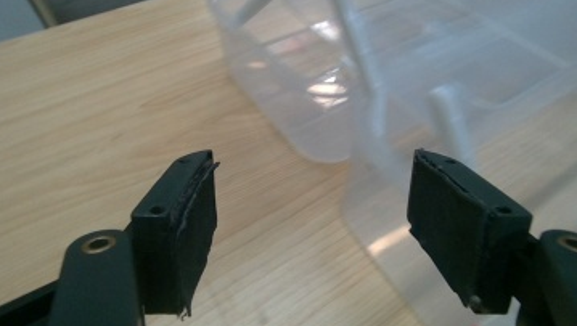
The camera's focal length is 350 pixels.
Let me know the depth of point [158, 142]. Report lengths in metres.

0.298 metres

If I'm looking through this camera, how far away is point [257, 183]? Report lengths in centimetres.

27.5 centimetres

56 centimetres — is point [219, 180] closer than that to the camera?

yes

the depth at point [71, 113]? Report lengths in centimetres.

31.7 centimetres

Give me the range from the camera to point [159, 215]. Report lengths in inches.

2.7 inches

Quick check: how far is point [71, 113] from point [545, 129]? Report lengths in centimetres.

43.1 centimetres

